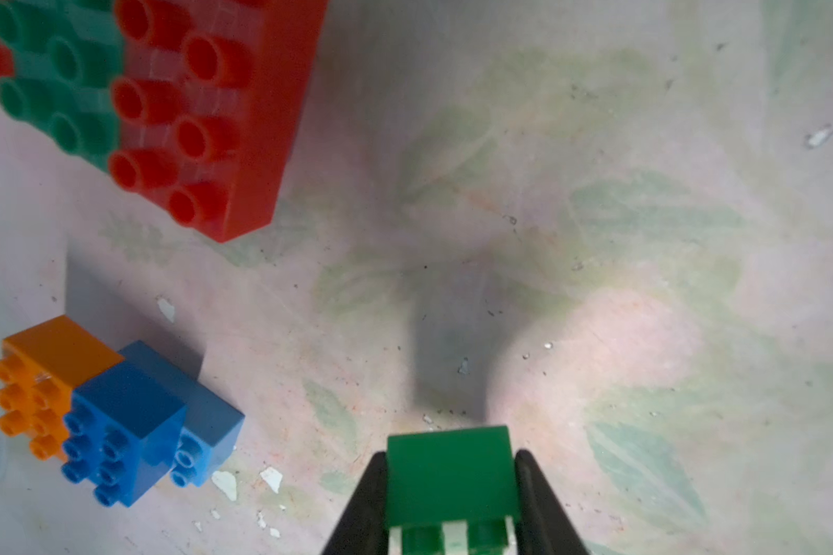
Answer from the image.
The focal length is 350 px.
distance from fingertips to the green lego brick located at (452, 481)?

1.1 centimetres.

